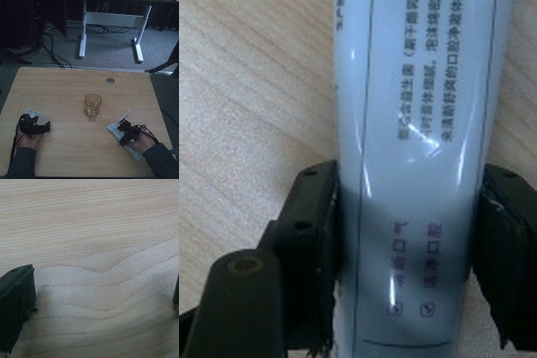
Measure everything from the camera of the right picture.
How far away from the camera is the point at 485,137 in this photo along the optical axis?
0.076m

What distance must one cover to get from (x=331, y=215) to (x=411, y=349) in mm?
32

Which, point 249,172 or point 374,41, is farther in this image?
point 249,172

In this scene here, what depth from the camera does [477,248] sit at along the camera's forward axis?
3.40 inches

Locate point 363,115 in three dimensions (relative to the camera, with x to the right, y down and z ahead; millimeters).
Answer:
(1, -11, 75)

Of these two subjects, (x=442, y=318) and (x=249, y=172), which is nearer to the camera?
(x=442, y=318)

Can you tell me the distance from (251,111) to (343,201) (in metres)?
0.038

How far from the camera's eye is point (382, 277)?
8.1cm

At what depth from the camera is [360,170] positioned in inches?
3.04

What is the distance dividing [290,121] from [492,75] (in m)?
0.050

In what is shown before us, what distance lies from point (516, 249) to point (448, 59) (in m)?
0.035

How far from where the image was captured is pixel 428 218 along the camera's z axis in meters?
0.077

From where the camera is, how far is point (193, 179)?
108 millimetres

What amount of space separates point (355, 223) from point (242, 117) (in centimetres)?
4.4

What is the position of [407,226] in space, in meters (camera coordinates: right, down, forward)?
(0.009, 0.009, 0.078)

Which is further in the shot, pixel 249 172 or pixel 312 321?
pixel 249 172

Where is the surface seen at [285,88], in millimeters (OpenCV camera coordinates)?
(-18, -22, 103)

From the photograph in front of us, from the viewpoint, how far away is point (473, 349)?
0.117 meters

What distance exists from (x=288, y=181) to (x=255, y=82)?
1.01 inches

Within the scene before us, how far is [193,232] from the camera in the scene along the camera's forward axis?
111mm

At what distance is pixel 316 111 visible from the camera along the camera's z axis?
0.340ft
